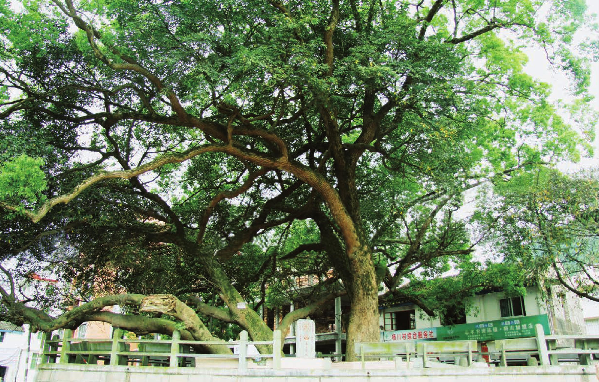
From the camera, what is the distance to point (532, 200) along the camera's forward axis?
537 inches

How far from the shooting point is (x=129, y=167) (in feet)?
48.4

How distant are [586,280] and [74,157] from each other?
55.3 feet

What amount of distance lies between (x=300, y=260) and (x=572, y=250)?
9.86m

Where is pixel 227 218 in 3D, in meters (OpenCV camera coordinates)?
(-2.71, 1.04, 16.64)

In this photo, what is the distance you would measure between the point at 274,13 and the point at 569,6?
28.8ft

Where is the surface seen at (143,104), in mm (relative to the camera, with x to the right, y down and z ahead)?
(-4693, -2610, 13383)

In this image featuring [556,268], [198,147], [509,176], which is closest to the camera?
[198,147]

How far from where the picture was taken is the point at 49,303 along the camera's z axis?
1461 centimetres

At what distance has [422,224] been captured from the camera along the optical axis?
16188 millimetres

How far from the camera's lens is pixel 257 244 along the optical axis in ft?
61.8

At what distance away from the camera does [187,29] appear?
1115cm

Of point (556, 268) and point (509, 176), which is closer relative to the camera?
point (556, 268)

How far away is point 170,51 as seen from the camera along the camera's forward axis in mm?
10555

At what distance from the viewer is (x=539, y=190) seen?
13.6 meters

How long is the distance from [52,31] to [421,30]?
1052 centimetres

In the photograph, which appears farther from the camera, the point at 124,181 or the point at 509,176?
the point at 509,176

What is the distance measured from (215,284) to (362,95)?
25.1 feet

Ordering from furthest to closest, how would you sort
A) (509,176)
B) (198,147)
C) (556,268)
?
(509,176) → (556,268) → (198,147)

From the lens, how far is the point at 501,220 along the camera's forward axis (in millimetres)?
14852

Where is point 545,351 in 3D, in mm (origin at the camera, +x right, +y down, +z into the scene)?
(4913, 3191, 8859)

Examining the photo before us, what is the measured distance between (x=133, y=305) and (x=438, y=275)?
1255cm
